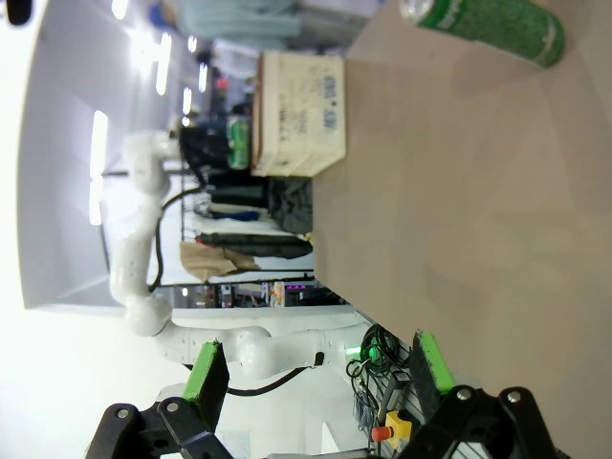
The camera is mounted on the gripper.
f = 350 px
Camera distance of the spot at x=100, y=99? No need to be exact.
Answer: The distance from the camera to the spot at x=100, y=99 comes out to 243 cm.
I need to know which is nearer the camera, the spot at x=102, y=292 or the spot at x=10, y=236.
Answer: Depth-wise, of the spot at x=102, y=292 and the spot at x=10, y=236, the nearer is the spot at x=10, y=236.
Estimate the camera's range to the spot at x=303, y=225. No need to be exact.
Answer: The z-distance from the camera to the spot at x=303, y=225 is 200 cm.
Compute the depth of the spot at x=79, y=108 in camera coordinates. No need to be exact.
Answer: The distance from the camera to the spot at x=79, y=108 is 218 cm.
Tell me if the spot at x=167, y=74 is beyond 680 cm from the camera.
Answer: nope
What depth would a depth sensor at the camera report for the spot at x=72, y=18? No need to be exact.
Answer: The spot at x=72, y=18 is at a depth of 189 cm.
